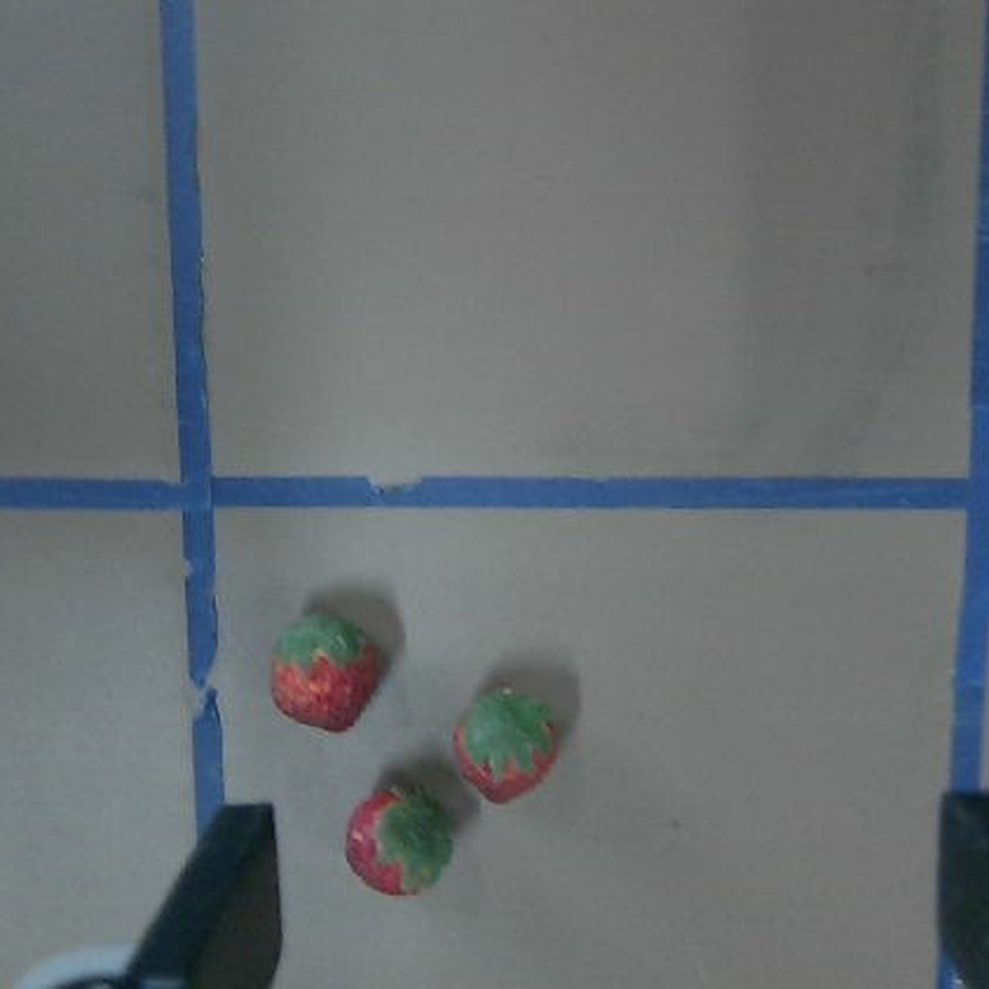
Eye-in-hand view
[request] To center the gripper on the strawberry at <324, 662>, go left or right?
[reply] left
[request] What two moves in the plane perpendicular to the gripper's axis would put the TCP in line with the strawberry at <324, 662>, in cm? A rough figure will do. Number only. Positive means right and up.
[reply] [-7, -3]
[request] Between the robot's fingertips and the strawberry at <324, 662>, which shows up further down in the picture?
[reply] the robot's fingertips
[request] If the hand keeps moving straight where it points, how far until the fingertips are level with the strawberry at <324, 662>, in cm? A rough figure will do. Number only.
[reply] 16
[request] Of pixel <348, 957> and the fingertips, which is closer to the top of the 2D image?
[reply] the fingertips
